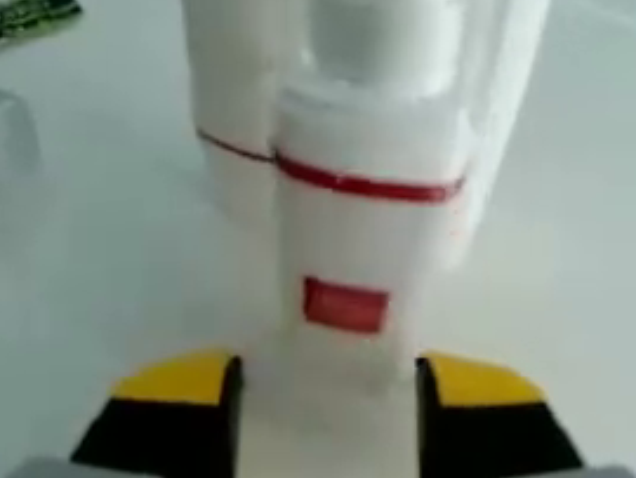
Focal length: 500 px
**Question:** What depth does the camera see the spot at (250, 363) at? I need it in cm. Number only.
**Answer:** 13.8

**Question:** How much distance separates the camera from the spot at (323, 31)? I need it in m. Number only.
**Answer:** 0.059

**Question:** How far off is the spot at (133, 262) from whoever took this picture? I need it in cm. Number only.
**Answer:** 15.6

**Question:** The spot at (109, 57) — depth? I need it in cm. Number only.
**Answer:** 23.9

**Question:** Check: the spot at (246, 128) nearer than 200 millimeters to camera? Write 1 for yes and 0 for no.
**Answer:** 1

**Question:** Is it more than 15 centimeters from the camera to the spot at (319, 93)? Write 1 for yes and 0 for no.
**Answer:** 0

